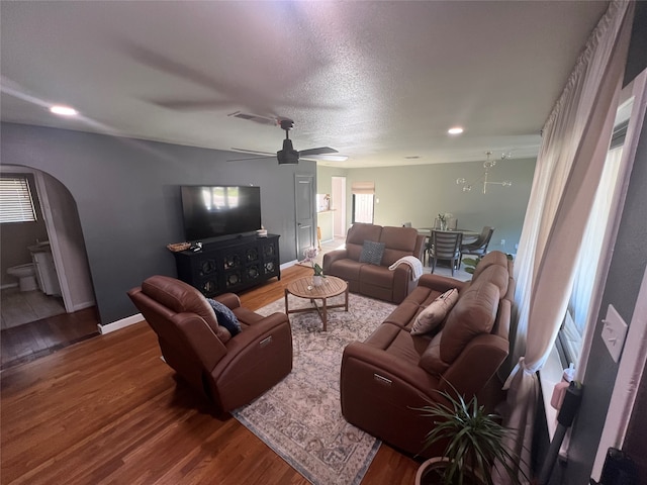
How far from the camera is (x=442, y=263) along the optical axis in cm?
560

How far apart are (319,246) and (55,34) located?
601cm

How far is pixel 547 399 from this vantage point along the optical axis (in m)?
1.36

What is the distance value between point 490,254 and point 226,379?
2.85 meters

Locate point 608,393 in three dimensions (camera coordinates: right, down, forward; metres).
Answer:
(0.83, 0.44, 0.74)

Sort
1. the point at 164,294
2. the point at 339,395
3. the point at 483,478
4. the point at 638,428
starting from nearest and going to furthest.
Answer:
the point at 638,428 → the point at 483,478 → the point at 164,294 → the point at 339,395

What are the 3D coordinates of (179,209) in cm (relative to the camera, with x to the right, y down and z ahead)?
(-208, -47, 368)

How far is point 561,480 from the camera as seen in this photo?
1.07 meters

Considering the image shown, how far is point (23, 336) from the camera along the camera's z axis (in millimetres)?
3006

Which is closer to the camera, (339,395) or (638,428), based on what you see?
(638,428)

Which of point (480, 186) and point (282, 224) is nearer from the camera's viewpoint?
point (282, 224)

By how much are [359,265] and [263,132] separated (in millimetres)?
2380

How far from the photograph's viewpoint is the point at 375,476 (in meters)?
1.53

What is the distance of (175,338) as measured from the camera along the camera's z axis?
1722mm

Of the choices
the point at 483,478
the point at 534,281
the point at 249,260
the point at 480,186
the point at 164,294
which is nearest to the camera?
the point at 483,478

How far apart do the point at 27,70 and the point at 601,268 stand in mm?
2774

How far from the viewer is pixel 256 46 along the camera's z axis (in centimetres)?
118

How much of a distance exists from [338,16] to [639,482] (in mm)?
1610

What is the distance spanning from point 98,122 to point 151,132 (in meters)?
0.49

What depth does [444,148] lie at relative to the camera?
420 cm

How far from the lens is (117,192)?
10.0 ft

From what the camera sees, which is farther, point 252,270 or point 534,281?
point 252,270

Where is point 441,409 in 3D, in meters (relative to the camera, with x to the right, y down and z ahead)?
(0.64, 0.91, 1.39)
